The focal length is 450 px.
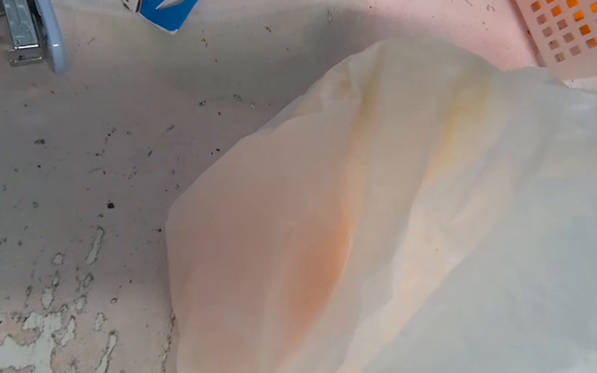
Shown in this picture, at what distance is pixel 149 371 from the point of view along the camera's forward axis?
0.212m

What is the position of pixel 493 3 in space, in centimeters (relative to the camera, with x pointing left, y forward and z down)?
(-16.0, 38.1, -14.1)

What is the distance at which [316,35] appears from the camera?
11.43 inches

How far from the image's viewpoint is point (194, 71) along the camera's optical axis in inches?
9.71

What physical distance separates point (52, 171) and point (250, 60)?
12.2cm

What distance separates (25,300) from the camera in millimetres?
193

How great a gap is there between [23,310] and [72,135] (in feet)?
0.252

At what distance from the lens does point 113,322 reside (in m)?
0.208

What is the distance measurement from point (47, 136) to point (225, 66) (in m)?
0.100

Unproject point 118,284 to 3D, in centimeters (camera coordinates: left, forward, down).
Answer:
(8.6, 21.2, 4.4)

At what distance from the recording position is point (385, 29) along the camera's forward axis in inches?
12.59

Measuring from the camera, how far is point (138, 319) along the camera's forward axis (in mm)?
213

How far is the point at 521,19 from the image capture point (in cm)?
39.4

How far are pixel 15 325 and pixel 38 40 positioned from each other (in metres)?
0.117

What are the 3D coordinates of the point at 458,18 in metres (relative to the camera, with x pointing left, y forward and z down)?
(-0.123, 0.358, -0.122)

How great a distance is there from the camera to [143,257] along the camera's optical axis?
21.8 cm

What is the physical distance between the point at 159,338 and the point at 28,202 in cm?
8.5
